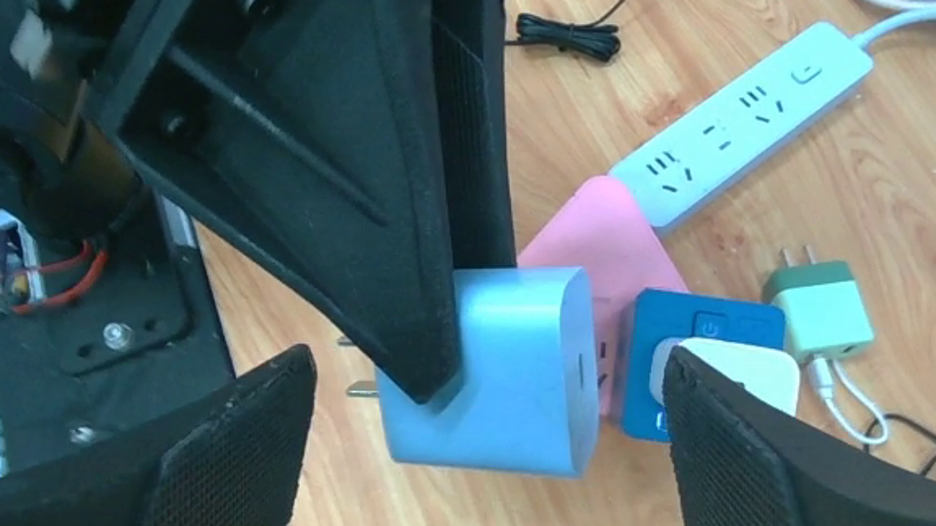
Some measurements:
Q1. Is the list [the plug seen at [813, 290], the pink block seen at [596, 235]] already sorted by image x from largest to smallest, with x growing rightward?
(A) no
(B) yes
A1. (B)

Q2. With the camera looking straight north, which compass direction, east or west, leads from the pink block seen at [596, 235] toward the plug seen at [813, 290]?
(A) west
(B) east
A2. (B)

